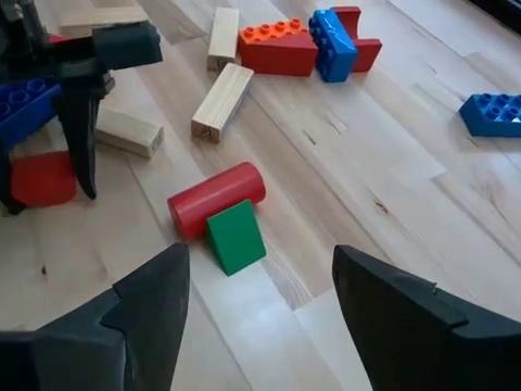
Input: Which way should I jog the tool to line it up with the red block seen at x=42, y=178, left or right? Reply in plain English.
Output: Relative to my fingers, the red block seen at x=42, y=178 is on my left.
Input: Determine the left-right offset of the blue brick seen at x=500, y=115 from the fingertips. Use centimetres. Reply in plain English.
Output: To be in line with the blue brick seen at x=500, y=115, the fingertips should slide 21.3 cm to the right.
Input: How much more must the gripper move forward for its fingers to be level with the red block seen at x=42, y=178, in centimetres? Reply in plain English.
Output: In the pointing direction, the distance still to close between the jaws and the red block seen at x=42, y=178 is 12.0 cm.
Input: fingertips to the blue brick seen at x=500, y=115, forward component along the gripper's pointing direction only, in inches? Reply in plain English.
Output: Measured along the approach axis, the fingertips are short of the blue brick seen at x=500, y=115 by 8.0 in.
